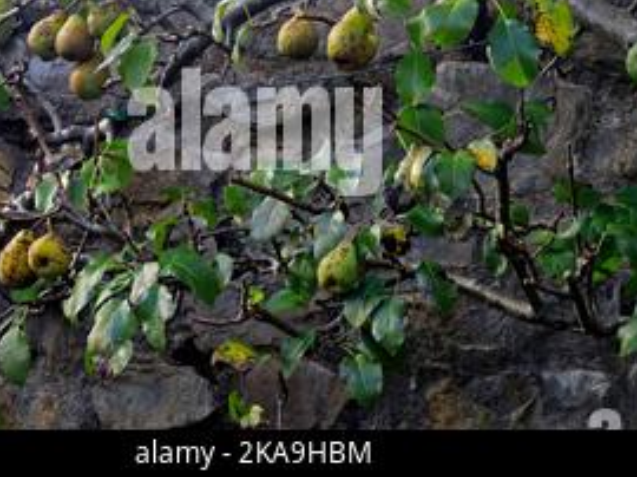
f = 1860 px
Give your best guess for how wide the green leaf at (x=513, y=53) is. Measure in feet. Just the number.
0.2
Measure the rough stone at (x=152, y=397) for me, longest side. Measure in feet. Just the number.
0.6
Can you estimate how long the green leaf at (x=513, y=53) is (feet)? Just the number.
0.3
